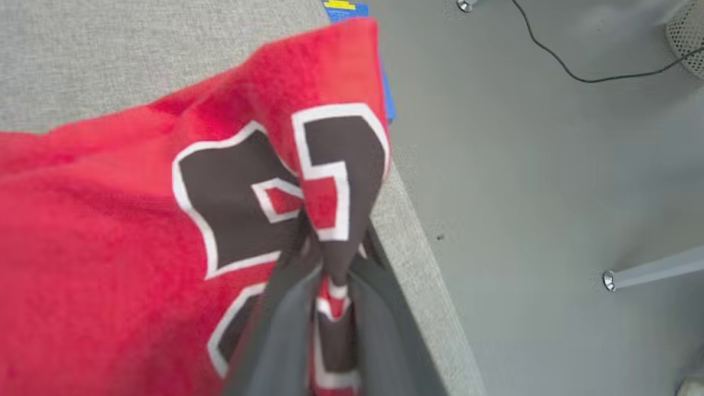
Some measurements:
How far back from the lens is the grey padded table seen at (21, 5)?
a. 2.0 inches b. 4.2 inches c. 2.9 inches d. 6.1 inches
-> d
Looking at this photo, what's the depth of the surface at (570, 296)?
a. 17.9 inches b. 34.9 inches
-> b
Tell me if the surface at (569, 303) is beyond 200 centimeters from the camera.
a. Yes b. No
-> b
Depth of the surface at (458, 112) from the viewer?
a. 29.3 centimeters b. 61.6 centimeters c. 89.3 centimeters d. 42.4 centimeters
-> c
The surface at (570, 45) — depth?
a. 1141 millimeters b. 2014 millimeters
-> a
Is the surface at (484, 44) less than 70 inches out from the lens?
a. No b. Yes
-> b
